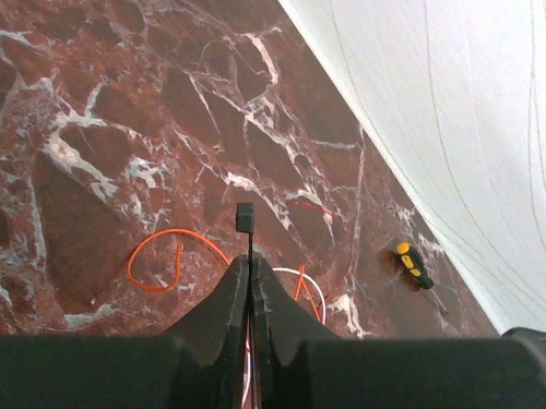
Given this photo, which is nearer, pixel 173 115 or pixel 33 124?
pixel 33 124

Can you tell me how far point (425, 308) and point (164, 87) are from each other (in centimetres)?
44.2

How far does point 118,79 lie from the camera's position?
0.306 meters

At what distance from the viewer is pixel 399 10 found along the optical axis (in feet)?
1.796

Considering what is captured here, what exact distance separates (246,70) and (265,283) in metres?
0.362

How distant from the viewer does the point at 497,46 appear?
1.762ft

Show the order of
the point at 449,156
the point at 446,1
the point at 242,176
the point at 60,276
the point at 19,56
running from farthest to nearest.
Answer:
the point at 449,156, the point at 446,1, the point at 242,176, the point at 19,56, the point at 60,276

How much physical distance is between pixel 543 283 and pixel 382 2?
527 mm

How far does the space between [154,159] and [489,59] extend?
1.498 ft

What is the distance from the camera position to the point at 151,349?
0.115 feet

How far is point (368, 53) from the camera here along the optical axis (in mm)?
592

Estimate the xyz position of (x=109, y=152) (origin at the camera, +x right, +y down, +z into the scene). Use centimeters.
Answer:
(-10.8, -3.5, 27.8)

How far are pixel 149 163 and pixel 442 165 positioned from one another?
49.4 centimetres

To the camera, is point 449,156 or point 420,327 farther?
point 449,156

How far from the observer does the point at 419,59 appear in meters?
0.575

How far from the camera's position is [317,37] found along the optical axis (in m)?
0.592

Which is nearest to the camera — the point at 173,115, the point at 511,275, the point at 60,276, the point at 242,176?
the point at 60,276

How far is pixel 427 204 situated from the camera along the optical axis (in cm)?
69.9

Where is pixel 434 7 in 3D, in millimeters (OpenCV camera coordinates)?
(196, -241, 533)

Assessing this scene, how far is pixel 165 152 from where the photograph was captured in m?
0.316

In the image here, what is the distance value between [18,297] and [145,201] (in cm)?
10.3

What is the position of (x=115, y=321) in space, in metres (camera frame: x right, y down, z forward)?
(-0.091, 0.068, 0.241)

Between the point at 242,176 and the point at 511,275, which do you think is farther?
the point at 511,275
